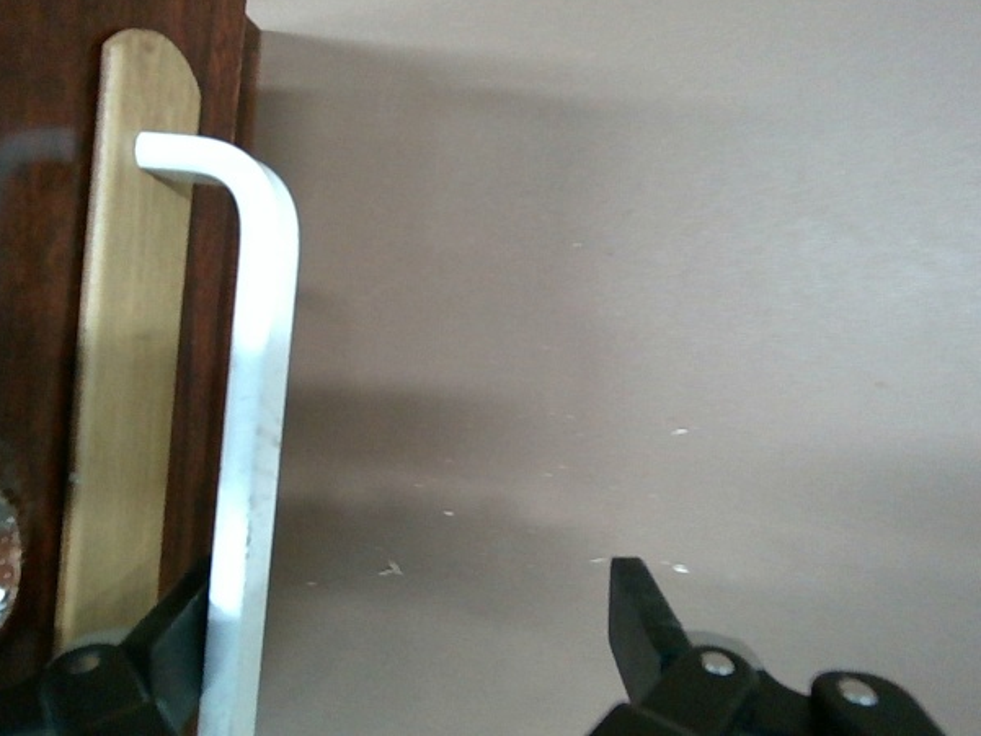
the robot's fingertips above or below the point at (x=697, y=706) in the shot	Above
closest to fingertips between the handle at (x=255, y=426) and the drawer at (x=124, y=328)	The handle
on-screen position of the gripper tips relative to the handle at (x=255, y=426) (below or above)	Below
